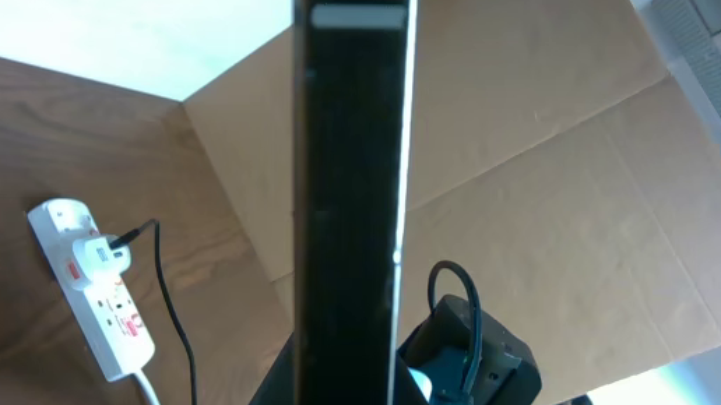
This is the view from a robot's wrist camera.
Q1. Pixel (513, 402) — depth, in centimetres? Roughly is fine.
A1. ~25 cm

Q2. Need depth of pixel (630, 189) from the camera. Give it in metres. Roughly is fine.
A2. ~0.73 m

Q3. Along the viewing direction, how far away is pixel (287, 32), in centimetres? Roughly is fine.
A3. ~83 cm

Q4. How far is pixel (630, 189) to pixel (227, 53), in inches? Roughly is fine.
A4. ~28 in

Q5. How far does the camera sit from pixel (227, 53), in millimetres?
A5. ~806 mm

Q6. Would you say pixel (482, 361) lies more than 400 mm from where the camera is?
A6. no

